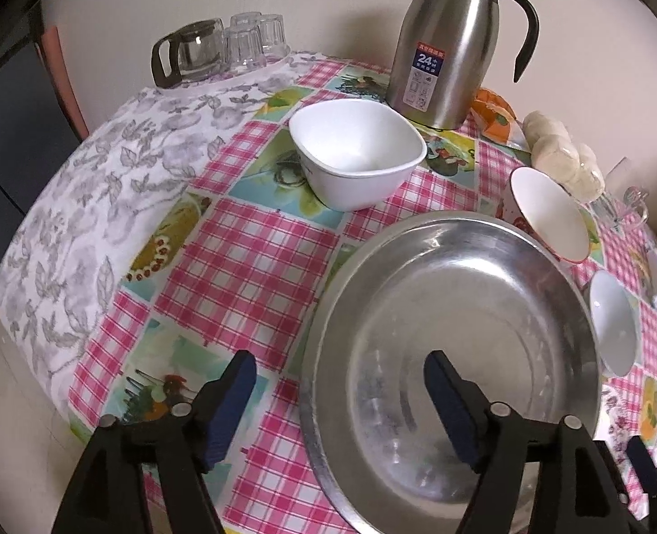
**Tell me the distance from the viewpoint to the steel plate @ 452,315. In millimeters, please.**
171 mm

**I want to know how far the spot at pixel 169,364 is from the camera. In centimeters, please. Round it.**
17 cm

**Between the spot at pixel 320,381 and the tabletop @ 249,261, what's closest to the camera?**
the spot at pixel 320,381

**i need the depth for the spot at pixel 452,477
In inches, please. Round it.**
5 in

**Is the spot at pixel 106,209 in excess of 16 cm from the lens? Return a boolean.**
true

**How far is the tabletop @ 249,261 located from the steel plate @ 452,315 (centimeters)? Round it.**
16 cm

